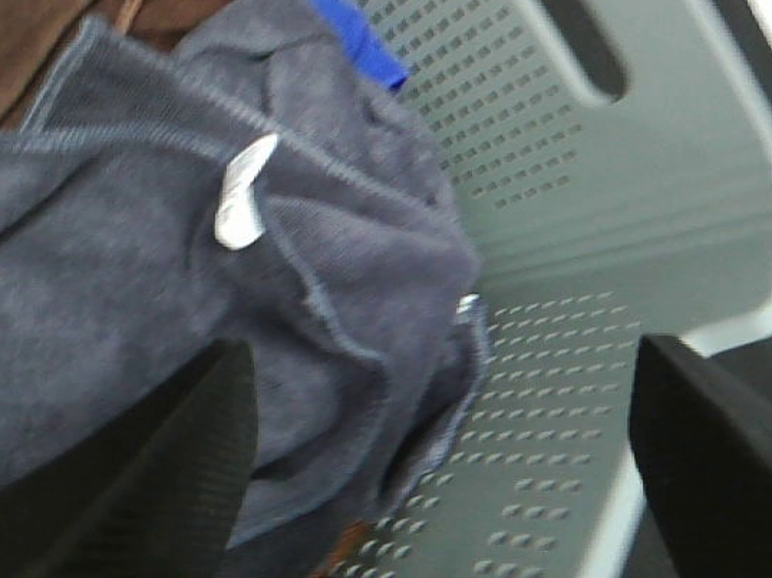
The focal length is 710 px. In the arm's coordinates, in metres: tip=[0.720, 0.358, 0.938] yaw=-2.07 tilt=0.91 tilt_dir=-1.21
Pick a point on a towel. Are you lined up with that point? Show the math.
Towel: pixel (145, 320)
Where the gripper would land, going straight down: (148, 394)
Gap right in the picture ≈ -0.003 m
Gap up in the picture ≈ 0.022 m
Picture right, in the arm's axes = (cos(yaw), sin(yaw)) = (cos(-2.07), sin(-2.07)) = (-0.479, -0.878)
Picture up, in the arm's axes = (-sin(yaw), cos(yaw)) = (0.878, -0.479)
Move = gap right × picture right + gap up × picture up = -0.003 × (-0.479, -0.878) + 0.022 × (0.878, -0.479) = (0.021, -0.008) m
Goal = tip + move = (0.720, 0.358) + (0.021, -0.008) = (0.741, 0.350) m
Length of the move = √(0.021² + (-0.008)²) = 0.022 m
Lined up (within 0.02 m)? 0.022 ≥ 0.02, so no
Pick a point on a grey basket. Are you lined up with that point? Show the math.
Grey basket: pixel (589, 177)
Where the gripper would land, going straight down: (148, 394)
Gap right in the picture ≈ 0.176 m
Gap up in the picture ≈ 0.101 m
Picture right, in the arm's axes = (cos(yaw), sin(yaw)) = (cos(-2.07), sin(-2.07)) = (-0.479, -0.878)
Picture up, in the arm's axes = (-sin(yaw), cos(yaw)) = (0.878, -0.479)
Move = gap right × picture right + gap up × picture up = 0.176 × (-0.479, -0.878) + 0.101 × (0.878, -0.479) = (0.004, -0.203) m
Goal = tip + move = (0.720, 0.358) + (0.004, -0.203) = (0.724, 0.155) m
Length of the move = √(0.004² + (-0.203)²) = 0.203 m
Lined up (within 0.02 m)? 0.203 ≥ 0.02, so no
